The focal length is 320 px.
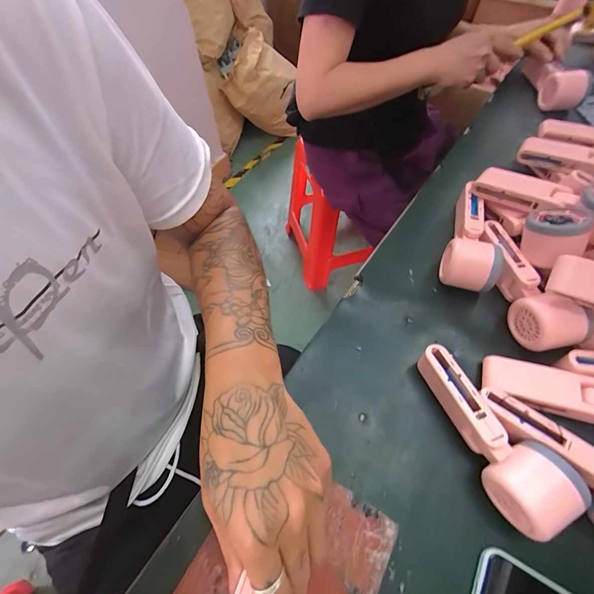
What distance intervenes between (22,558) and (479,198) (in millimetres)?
1377

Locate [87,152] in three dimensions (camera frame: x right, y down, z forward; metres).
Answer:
(-0.139, -0.096, 0.207)

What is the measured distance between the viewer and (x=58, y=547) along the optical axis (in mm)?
400

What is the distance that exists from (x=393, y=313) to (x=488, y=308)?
0.110 m

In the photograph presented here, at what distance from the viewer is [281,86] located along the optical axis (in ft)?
4.420

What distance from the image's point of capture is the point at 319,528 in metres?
0.209

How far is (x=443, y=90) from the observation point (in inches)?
21.42

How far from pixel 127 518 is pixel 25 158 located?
0.428 meters

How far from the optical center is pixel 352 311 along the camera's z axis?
408 mm

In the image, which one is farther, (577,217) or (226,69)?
(226,69)

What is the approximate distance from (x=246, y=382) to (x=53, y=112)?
0.680 feet

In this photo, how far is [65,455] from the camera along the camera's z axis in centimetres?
28.7

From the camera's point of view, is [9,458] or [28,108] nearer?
[28,108]

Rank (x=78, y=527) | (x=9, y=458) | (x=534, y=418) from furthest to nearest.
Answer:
(x=78, y=527), (x=534, y=418), (x=9, y=458)

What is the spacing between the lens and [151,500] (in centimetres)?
41.6

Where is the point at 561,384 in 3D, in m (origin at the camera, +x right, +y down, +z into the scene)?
(0.259, 0.086, 0.325)

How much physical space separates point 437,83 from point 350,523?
63.7cm

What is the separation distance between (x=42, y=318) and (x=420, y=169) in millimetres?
794

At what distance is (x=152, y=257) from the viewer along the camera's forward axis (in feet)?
1.049

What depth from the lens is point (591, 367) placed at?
0.324 meters

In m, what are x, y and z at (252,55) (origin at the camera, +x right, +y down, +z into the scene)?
(-0.185, -1.003, 1.310)

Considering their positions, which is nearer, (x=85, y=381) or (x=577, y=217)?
(x=85, y=381)

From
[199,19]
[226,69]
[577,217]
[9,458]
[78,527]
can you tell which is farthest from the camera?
[226,69]
